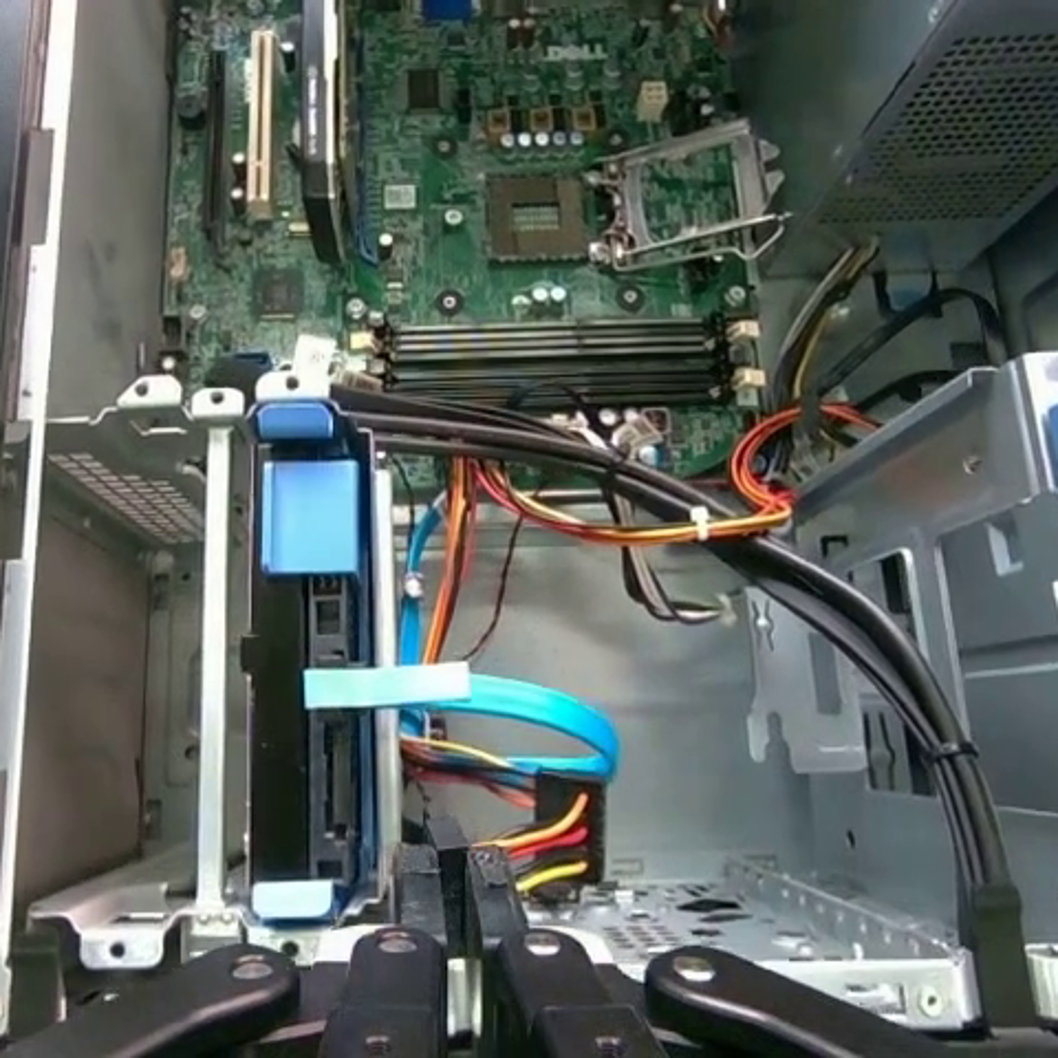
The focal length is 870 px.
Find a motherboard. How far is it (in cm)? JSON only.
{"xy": [433, 197], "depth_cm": 37.5}
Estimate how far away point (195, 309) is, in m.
0.363
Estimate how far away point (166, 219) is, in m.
0.375
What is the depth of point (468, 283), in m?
0.365
